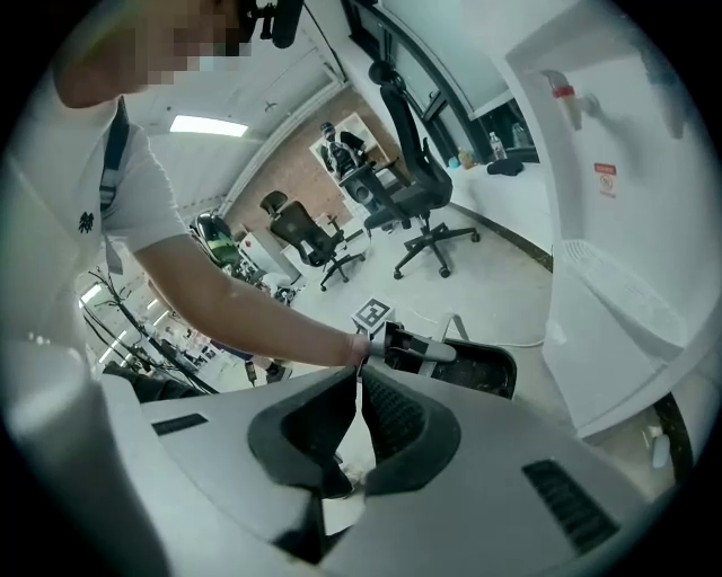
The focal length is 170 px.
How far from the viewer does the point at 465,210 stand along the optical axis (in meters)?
1.37

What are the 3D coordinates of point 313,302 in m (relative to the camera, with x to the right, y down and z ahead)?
(-0.640, 0.221, 2.179)

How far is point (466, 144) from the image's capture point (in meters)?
1.31

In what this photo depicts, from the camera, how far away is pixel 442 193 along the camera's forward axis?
83.7cm

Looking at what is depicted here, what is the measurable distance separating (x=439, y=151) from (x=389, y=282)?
187.1cm

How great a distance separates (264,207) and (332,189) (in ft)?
6.57

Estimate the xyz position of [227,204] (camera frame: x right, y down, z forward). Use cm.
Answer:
(-319.8, -193.0, 321.9)

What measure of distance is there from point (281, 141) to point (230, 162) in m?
1.09

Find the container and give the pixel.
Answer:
(481,366)

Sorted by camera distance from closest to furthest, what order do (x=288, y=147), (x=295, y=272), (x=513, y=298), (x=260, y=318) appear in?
(x=260, y=318) < (x=513, y=298) < (x=288, y=147) < (x=295, y=272)

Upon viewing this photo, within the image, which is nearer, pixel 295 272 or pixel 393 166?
pixel 393 166

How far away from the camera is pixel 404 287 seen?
3.948 feet

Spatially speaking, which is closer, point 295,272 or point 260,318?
point 260,318

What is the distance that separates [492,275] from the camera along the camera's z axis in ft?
2.58

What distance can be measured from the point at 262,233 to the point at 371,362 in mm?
4306

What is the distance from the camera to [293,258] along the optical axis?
141.41 inches

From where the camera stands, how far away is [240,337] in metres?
0.23

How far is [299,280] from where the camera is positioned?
3.68m
